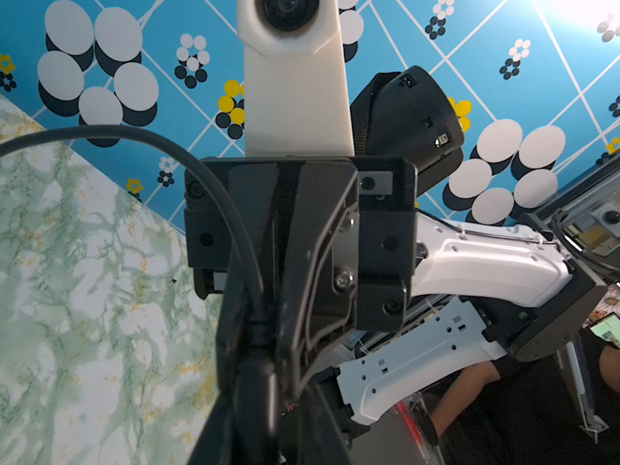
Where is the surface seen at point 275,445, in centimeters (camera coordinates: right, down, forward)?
(-0.8, 4.3, 8.2)

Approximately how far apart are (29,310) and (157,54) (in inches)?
16.12

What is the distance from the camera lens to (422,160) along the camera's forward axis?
0.740 feet

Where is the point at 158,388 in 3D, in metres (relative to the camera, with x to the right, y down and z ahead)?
(-0.195, 0.186, 0.456)

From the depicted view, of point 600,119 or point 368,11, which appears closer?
point 368,11

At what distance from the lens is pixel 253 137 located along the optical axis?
14.6 cm

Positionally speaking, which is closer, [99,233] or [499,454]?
[99,233]

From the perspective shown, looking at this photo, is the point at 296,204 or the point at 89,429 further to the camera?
the point at 89,429

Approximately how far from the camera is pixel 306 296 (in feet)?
0.31

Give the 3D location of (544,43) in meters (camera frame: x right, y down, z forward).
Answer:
(0.373, -0.288, 0.615)

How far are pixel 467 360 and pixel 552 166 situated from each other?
0.47 meters

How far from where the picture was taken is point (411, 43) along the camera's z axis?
23.35 inches

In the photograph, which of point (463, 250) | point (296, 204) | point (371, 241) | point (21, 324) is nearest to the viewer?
point (296, 204)

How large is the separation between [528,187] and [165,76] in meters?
0.71

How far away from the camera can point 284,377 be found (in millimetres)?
85

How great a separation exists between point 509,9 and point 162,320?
2.281 feet

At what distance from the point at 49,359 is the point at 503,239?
474mm

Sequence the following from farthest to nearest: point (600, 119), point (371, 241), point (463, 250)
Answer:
point (600, 119) > point (463, 250) > point (371, 241)

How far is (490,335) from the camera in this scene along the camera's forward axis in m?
0.43

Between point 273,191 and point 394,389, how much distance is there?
1.353 feet

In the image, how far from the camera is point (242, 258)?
0.09m

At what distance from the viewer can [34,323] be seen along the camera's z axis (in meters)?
0.37

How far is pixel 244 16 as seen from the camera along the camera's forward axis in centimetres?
12.2
